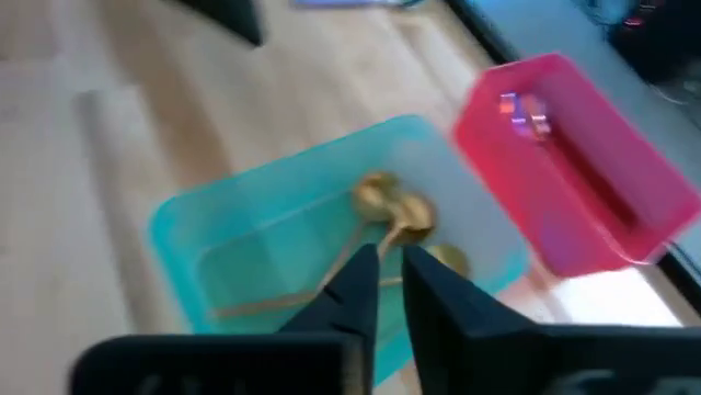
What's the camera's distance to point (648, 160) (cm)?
~31.1 cm
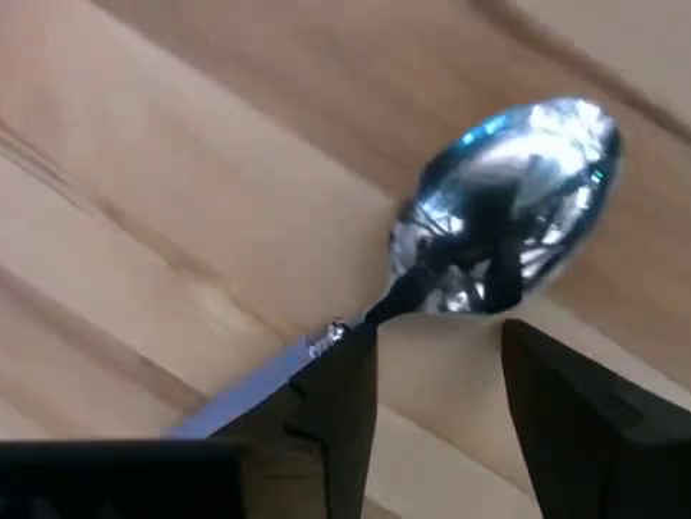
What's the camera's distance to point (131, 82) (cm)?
~11.4 cm
